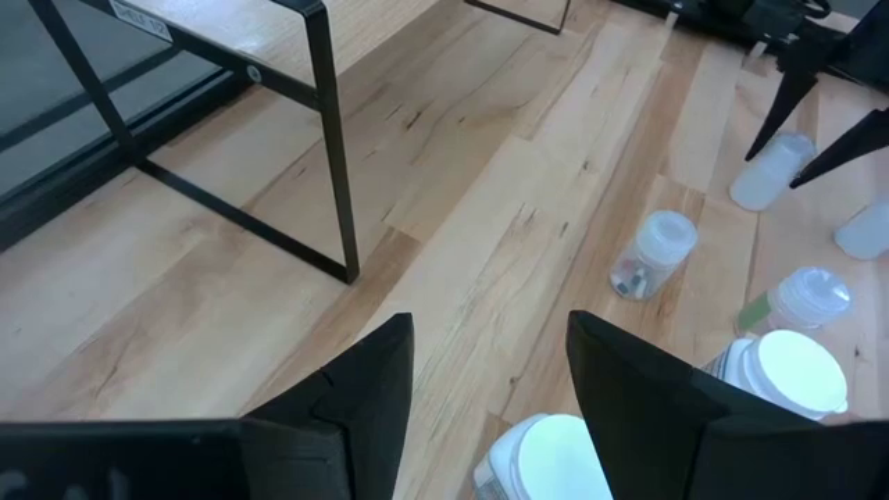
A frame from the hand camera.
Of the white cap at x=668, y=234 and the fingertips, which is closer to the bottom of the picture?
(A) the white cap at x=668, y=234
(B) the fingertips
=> (B)
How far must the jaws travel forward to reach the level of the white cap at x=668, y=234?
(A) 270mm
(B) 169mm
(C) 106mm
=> (B)
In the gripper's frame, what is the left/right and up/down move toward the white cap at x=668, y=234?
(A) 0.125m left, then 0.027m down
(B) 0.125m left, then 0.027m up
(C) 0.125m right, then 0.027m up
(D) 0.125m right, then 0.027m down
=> (D)
